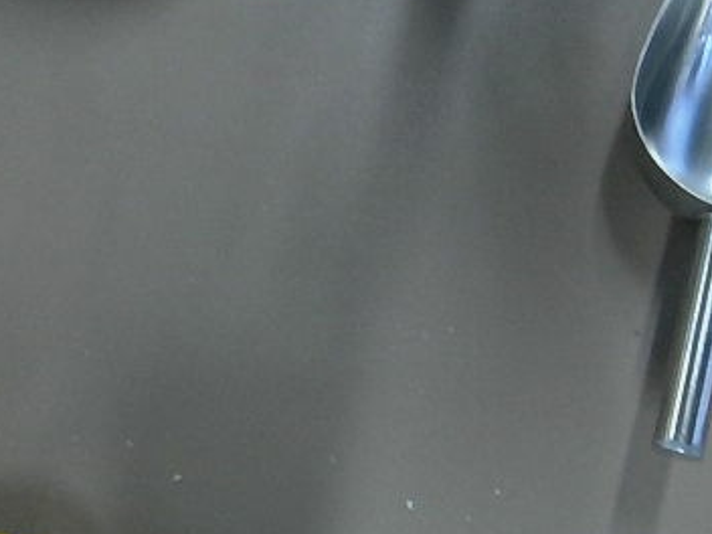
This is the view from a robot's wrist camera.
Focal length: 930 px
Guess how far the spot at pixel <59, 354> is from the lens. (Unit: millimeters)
404 millimeters
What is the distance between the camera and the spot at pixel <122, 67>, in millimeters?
423 millimeters
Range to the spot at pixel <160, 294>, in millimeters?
407 millimeters
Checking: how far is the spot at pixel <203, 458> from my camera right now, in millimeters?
396 millimeters
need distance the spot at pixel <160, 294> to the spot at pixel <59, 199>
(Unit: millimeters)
61 millimeters
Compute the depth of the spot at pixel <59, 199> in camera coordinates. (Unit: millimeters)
415 millimeters
